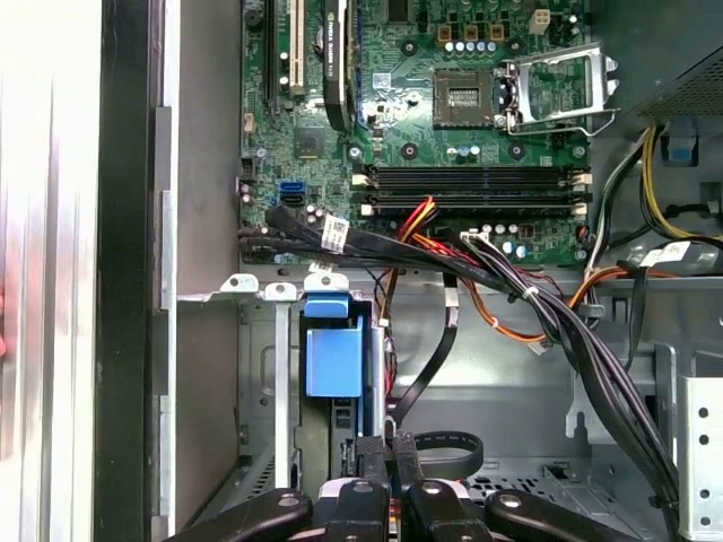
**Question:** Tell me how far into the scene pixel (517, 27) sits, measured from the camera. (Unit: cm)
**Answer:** Maybe 31.4 centimetres.

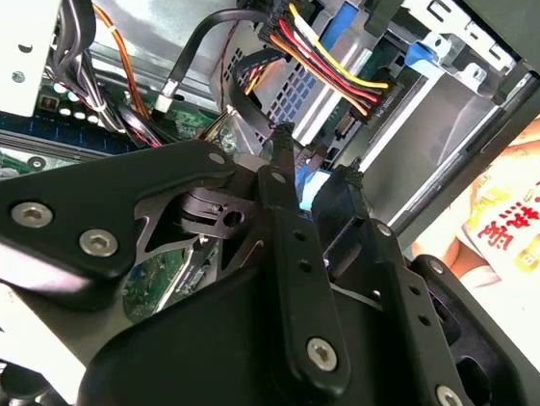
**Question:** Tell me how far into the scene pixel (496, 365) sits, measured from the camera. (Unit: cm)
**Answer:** Maybe 9.0 centimetres.

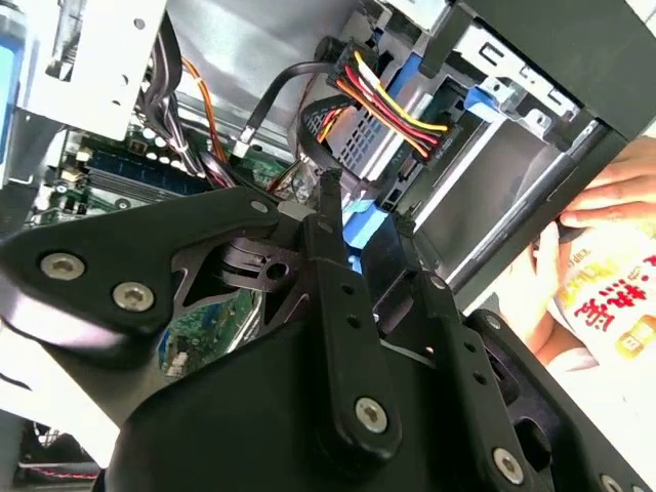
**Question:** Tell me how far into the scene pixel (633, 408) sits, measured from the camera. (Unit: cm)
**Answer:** Maybe 62.0 centimetres.

